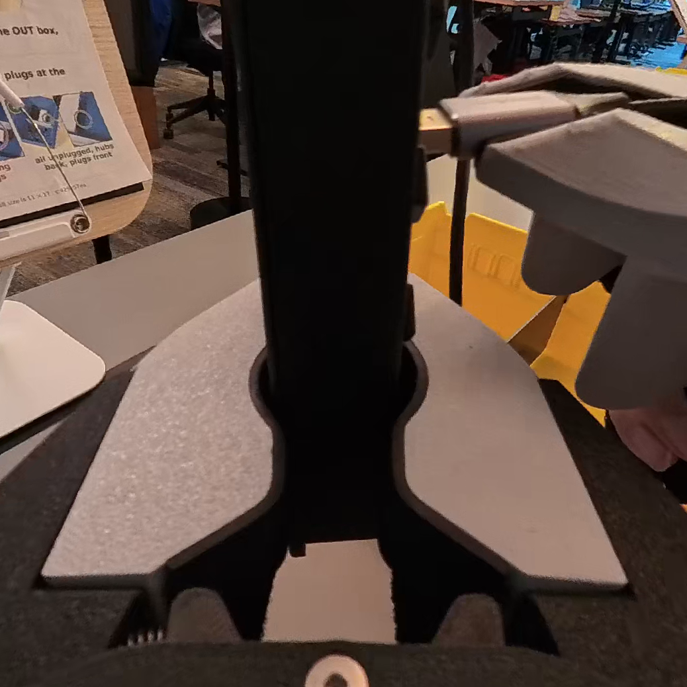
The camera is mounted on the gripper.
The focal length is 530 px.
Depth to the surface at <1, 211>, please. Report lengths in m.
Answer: Roughly 0.297 m
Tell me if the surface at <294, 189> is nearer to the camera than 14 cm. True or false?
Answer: True
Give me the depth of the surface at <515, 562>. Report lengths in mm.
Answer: Roughly 66 mm
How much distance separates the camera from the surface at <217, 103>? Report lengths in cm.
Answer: Roughly 326.8 cm
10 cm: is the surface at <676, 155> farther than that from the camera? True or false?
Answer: False
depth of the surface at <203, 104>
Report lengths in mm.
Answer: Roughly 3265 mm
